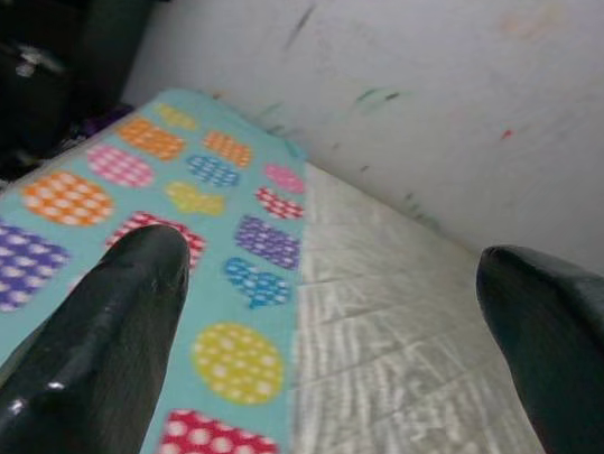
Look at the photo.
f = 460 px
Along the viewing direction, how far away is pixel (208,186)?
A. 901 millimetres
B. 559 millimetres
A. 901 millimetres
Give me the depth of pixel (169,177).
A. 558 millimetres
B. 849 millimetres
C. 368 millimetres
B. 849 millimetres
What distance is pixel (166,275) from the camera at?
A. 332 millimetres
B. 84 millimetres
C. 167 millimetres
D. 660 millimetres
B. 84 millimetres
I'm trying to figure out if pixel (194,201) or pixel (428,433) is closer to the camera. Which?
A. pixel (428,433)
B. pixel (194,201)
A. pixel (428,433)
